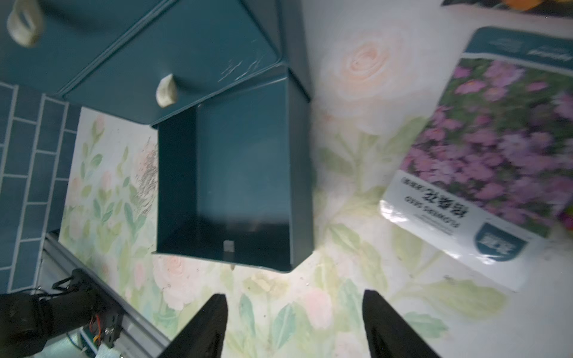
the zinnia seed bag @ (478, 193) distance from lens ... 6.3 in
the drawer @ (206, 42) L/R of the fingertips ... Left
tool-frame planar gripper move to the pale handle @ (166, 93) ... Left by 4.0 in; up by 3.0 in
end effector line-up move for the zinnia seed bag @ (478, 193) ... Right by 5.9 in; up by 0.4 in
